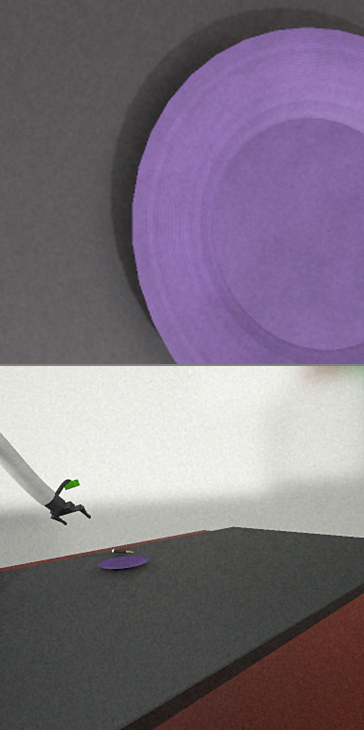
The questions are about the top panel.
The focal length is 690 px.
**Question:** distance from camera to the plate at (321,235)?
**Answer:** 12.3 inches.

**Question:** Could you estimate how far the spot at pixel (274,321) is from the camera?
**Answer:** 11.8 inches.

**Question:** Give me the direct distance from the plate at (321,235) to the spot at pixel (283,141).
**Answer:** 1.7 inches.

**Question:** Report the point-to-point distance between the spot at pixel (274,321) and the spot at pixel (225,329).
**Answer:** 1.0 inches.

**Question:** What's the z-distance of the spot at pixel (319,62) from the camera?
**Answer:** 12.4 inches.

